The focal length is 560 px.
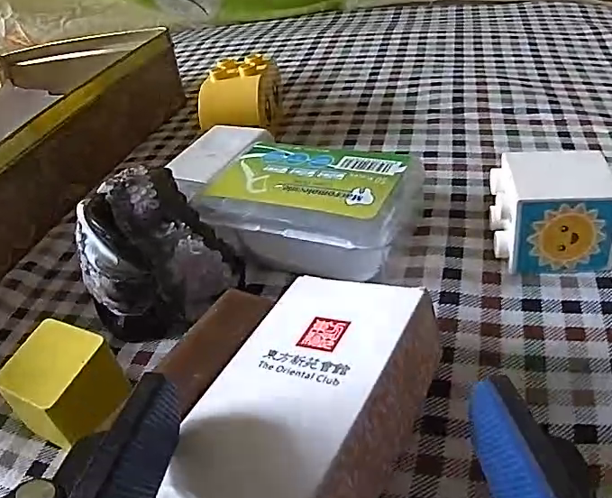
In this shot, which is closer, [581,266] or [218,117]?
[581,266]

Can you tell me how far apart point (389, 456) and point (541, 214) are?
90 millimetres

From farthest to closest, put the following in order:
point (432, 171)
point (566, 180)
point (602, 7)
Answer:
point (602, 7), point (432, 171), point (566, 180)

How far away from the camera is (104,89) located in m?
0.281

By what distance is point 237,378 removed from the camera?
131 mm

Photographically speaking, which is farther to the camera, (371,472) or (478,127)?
(478,127)

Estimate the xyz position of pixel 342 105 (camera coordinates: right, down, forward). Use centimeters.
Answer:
(2.1, -8.4, 31.7)

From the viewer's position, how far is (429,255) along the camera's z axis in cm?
19.5

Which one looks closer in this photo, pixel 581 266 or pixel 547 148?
pixel 581 266

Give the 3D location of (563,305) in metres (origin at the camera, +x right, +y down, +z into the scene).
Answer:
(0.083, 0.019, 0.165)

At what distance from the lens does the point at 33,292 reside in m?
0.215

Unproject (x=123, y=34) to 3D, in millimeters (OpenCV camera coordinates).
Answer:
(-130, -151, 357)

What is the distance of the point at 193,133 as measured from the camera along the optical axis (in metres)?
0.316

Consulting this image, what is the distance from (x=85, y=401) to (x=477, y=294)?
0.126 metres

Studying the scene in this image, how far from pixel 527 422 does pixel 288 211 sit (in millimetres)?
115

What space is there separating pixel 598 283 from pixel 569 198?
0.034 metres

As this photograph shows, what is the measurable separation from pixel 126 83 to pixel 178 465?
9.67 inches

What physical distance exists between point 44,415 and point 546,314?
0.500ft

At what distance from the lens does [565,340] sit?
15.3 cm

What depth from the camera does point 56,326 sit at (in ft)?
0.516

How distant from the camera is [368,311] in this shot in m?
0.140

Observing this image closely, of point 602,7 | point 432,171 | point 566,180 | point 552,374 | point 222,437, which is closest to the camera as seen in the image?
point 222,437

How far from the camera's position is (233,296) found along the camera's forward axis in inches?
6.17
